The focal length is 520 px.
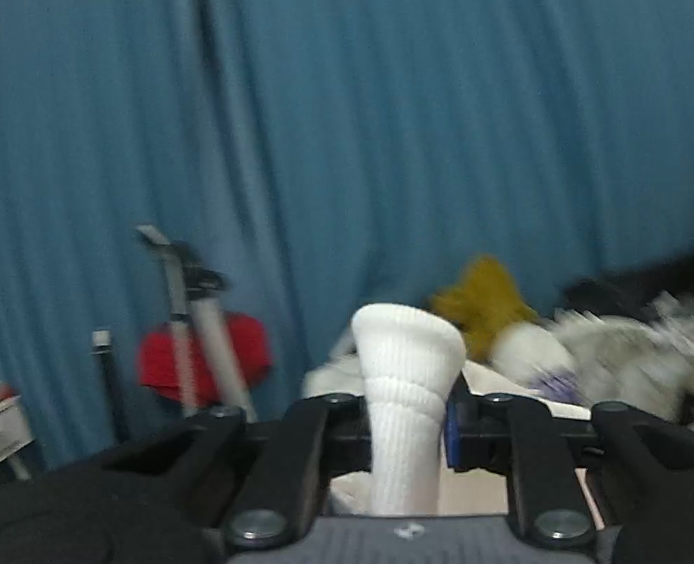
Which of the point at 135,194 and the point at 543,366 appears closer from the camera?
the point at 543,366

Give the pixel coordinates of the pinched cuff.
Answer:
[409,370]

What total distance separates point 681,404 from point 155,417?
62.31 inches

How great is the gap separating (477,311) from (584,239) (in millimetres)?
562

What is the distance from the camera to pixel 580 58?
134.5 centimetres

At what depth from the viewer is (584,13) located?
1.326 metres

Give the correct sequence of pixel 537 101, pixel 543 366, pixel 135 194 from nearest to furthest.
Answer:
pixel 543 366 < pixel 537 101 < pixel 135 194

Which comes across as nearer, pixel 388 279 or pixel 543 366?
pixel 543 366

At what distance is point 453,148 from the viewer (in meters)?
1.480

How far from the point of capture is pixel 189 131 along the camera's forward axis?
5.321 feet

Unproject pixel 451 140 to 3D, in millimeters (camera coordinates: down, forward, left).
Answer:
(-418, 1477, -303)

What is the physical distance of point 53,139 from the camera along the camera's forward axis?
1.710 metres

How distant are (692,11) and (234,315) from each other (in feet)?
5.854

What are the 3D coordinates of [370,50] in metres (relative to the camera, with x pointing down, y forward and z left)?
(-0.706, 1.483, -0.057)

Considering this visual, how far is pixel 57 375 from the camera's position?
1766 mm

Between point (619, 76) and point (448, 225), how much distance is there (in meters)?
0.710

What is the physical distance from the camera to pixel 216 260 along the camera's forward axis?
5.403ft

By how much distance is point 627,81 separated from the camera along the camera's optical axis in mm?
1329
